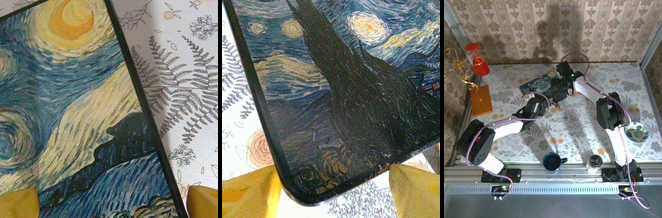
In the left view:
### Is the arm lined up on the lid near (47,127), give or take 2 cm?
no

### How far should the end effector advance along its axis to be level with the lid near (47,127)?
The fingertips would come level with the lid near (47,127) after a forward move of 0.018 m.

